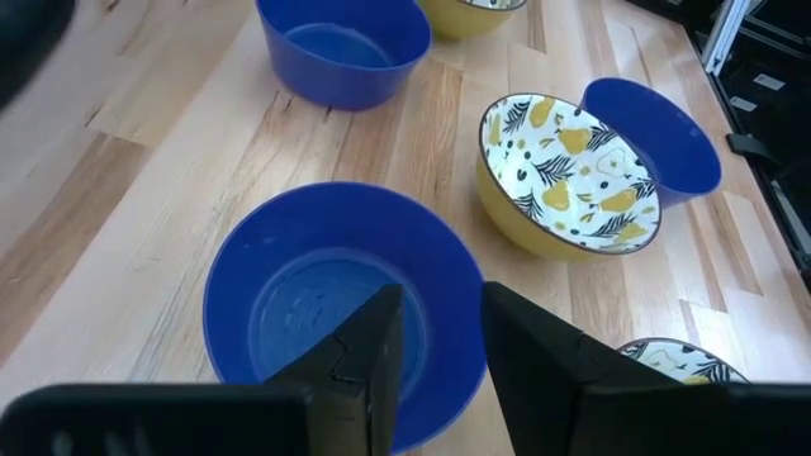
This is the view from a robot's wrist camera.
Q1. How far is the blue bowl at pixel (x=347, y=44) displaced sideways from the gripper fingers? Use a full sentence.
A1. The arm's lateral step to align the jaws with the blue bowl at pixel (x=347, y=44) is 0.061 meters left.

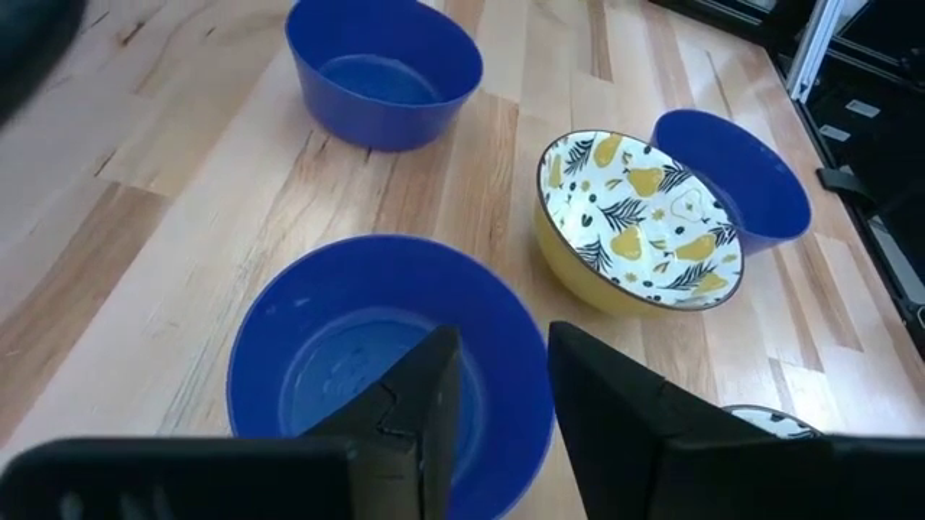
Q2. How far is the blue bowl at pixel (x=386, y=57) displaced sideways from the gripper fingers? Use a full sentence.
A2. The arm's lateral step to align the jaws with the blue bowl at pixel (x=386, y=57) is 0.070 meters left.

